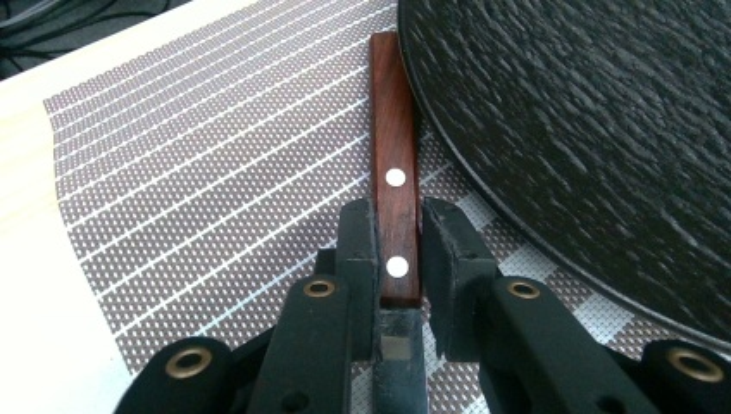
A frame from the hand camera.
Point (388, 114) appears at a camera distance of 10.5 centimetres.
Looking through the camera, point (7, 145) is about 14.2 centimetres away.
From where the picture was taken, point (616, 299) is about 8.5 centimetres away.
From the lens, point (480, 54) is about 12.4 centimetres away.
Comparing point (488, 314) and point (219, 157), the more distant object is point (219, 157).
